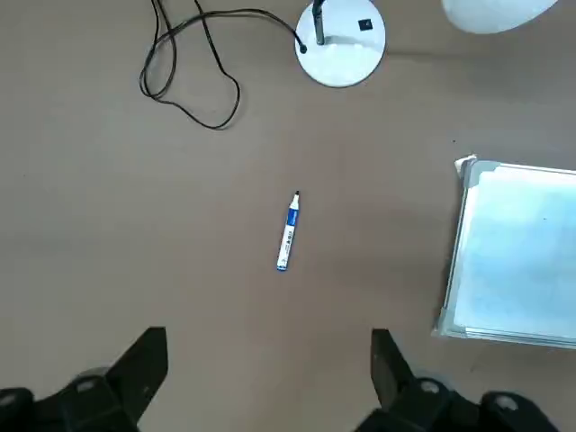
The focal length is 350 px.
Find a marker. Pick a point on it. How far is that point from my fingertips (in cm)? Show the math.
Where the fingertips would meet: at (271, 334), depth ≈ 15.6 cm
Marker: at (288, 233), depth ≈ 57.7 cm
Ahead = object depth − fingertip depth = 57.7 − 15.6 = 42.1 cm
Right of the fingertips ≈ 0.6 cm
Down from the fingertips ≈ -3.0 cm
Total distance = √(ahead² + right² + down²) = √(42.1² + 0.6² + (-3.0)²) = 42.2 cm
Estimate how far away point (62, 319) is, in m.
0.621
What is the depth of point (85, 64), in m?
0.567
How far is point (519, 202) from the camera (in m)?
0.561
